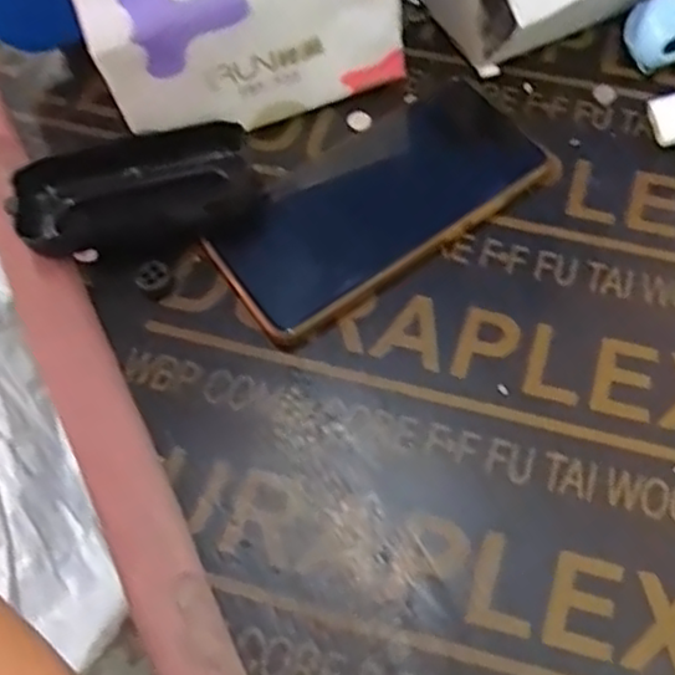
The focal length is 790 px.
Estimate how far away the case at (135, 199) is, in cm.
37.6
